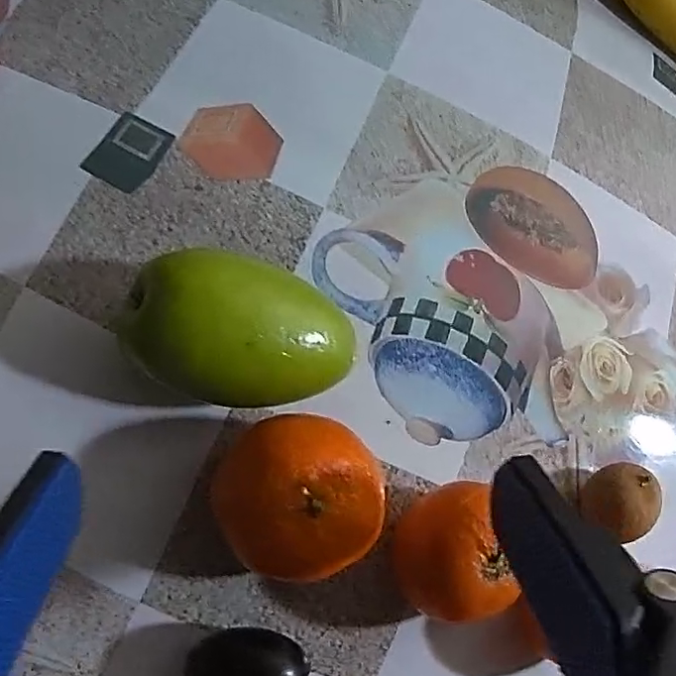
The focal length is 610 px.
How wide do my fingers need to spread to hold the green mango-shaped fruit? 3.5 cm.
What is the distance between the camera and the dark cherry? 11.9 cm.
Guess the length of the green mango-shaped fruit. 5.4 cm.
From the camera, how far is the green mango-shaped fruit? 13.2 cm.
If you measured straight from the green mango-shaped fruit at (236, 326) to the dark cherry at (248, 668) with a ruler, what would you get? 7.9 cm.
